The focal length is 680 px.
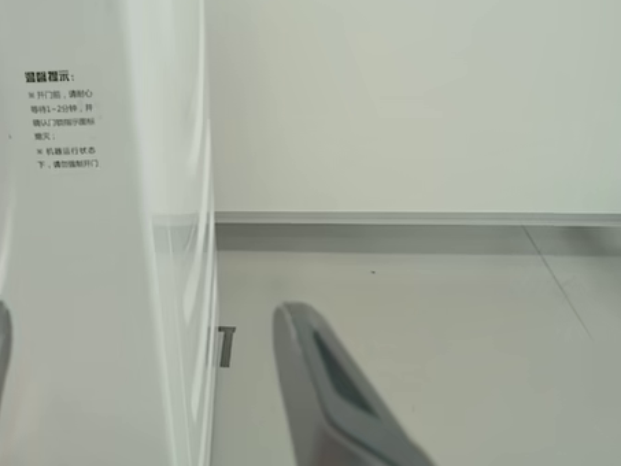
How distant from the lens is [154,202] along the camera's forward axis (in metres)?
0.30

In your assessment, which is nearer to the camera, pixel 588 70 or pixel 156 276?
pixel 156 276

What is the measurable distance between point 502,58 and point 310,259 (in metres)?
0.35

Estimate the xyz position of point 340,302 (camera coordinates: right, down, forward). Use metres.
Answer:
(0.036, 0.090, 0.938)

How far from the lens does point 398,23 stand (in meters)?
0.86

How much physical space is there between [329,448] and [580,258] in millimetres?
1038

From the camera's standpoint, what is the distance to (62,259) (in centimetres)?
30.4

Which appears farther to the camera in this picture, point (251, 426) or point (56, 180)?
point (251, 426)

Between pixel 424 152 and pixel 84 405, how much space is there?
0.68 metres

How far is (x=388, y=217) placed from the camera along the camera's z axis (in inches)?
39.17

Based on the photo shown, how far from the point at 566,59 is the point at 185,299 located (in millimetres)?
642

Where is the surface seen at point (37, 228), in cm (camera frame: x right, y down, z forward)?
(-12.4, -0.5, 29.4)

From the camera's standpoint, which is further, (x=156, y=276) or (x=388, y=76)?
(x=388, y=76)

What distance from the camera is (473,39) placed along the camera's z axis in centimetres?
87.5

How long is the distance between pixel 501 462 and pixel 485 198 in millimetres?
387

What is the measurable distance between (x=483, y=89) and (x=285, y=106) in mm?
229

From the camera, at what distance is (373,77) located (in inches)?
35.06

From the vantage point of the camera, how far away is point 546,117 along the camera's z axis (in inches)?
36.58

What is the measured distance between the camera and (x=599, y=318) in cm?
93.3

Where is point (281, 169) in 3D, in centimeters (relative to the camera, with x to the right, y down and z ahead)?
(-4.3, -8.8, 94.5)

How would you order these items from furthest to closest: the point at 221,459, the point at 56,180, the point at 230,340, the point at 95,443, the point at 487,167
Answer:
the point at 487,167, the point at 230,340, the point at 221,459, the point at 95,443, the point at 56,180

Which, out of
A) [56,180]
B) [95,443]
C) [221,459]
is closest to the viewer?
[56,180]

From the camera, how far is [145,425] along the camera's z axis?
35.8cm
